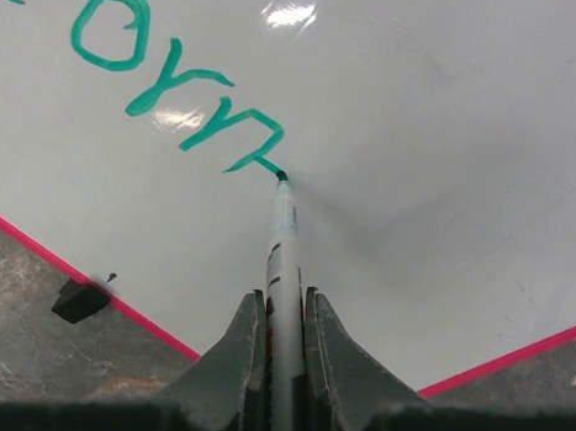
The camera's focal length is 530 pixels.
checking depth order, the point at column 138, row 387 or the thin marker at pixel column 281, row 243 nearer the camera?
The thin marker at pixel column 281, row 243.

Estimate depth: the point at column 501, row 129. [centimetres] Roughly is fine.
16 centimetres.

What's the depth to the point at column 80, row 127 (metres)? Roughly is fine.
0.19 metres.

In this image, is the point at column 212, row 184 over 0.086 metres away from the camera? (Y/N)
Y.

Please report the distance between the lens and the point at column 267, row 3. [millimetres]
151 millimetres.

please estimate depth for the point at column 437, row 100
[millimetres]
158 millimetres.

